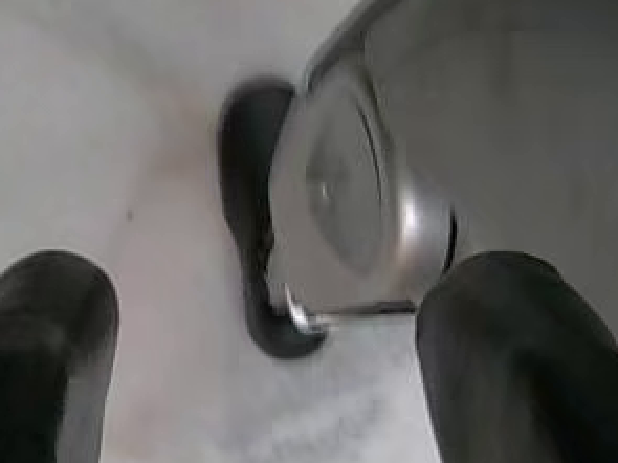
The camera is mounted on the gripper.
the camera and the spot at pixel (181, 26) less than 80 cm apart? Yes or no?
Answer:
yes
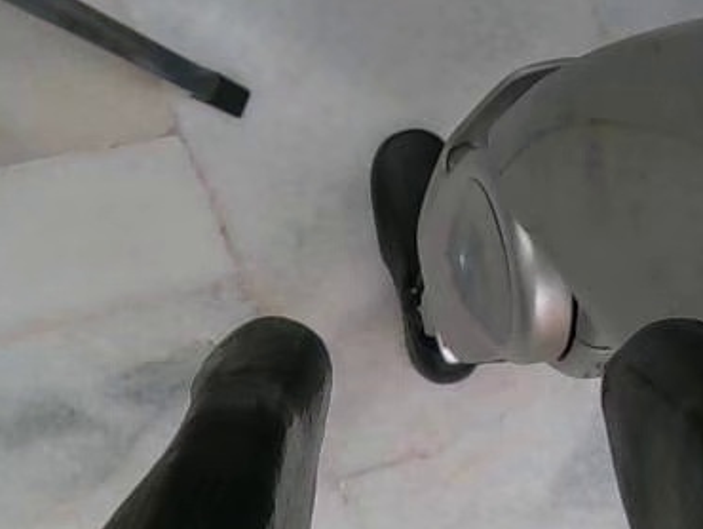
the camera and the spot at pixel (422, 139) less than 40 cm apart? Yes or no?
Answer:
no
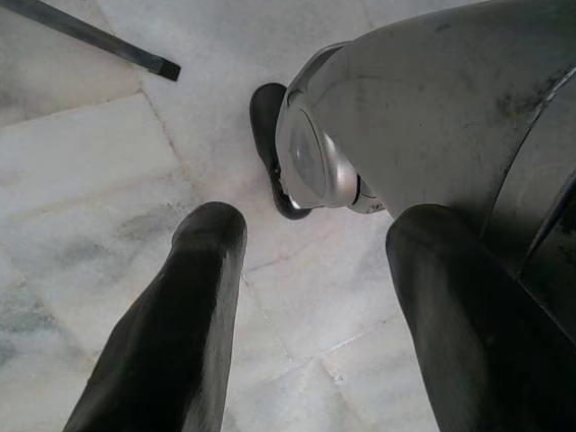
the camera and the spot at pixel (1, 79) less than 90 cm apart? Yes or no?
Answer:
yes
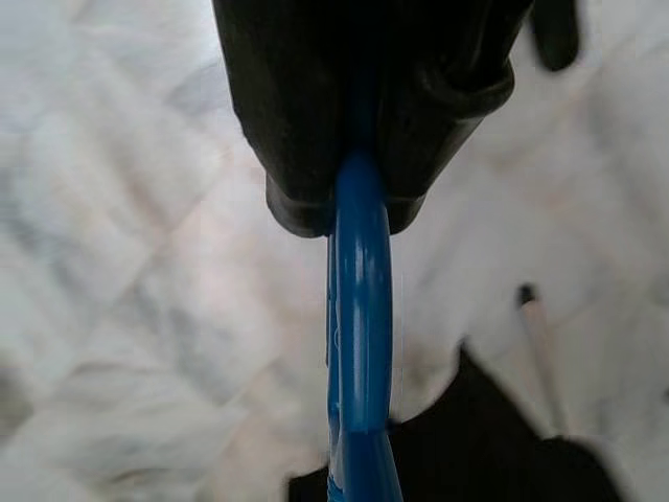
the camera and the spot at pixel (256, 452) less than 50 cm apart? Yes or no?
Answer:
no
